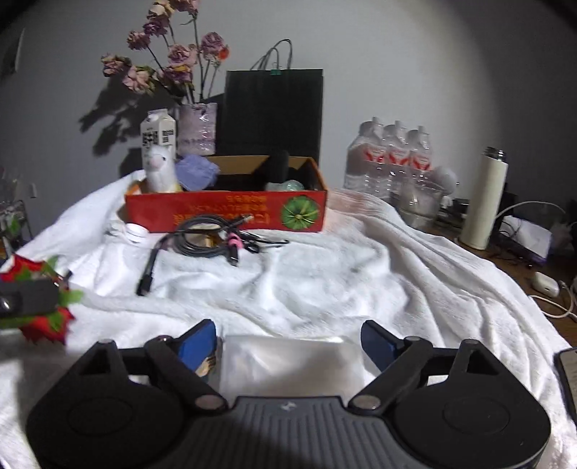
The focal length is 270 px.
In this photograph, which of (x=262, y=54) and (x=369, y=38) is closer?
(x=369, y=38)

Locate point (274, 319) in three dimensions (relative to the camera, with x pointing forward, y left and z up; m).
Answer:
(0.225, 0.013, -0.050)

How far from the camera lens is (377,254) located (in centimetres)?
33.9

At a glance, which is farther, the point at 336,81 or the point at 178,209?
the point at 336,81

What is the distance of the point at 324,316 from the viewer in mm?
230

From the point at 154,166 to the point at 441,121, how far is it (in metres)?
0.687

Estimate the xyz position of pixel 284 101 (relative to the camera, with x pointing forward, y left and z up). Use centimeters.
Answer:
(54.8, 1.2, 36.9)

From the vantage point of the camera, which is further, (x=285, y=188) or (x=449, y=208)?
(x=449, y=208)

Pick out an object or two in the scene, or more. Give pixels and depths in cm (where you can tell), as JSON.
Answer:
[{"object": "translucent tub", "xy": [289, 361]}, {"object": "flask", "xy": [483, 198], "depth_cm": 40.4}]

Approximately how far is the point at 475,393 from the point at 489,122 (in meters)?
0.815

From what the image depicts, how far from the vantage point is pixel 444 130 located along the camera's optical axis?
0.575m

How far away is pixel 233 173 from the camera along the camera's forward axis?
55.8 cm

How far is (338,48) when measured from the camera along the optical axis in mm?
532

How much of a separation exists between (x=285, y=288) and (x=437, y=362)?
202mm

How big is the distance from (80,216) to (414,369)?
0.547m

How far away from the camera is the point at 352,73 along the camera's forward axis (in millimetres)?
560

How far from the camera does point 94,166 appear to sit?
835 millimetres

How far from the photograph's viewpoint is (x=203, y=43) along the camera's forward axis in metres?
0.438
